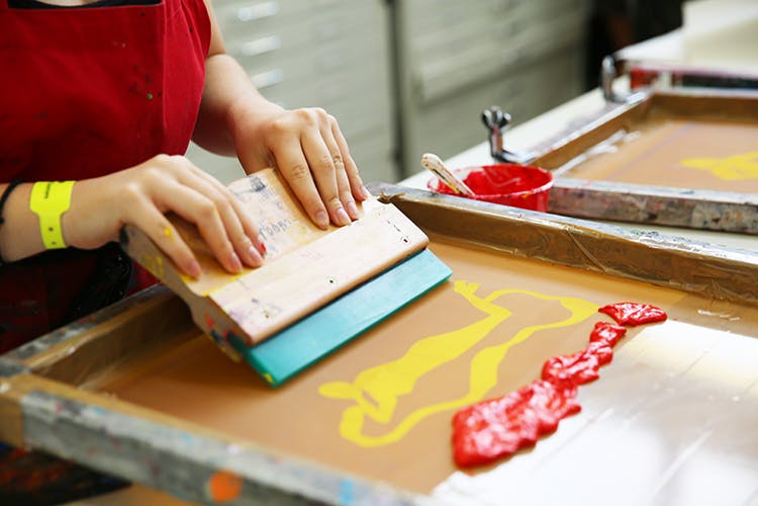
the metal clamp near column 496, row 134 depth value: 169.4 centimetres.
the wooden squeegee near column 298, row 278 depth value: 119.9 centimetres.
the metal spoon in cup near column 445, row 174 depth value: 144.2 centimetres.
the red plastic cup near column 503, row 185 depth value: 155.3 centimetres.
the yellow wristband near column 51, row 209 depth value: 113.9 centimetres.
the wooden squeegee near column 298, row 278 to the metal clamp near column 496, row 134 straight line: 56.8 centimetres.
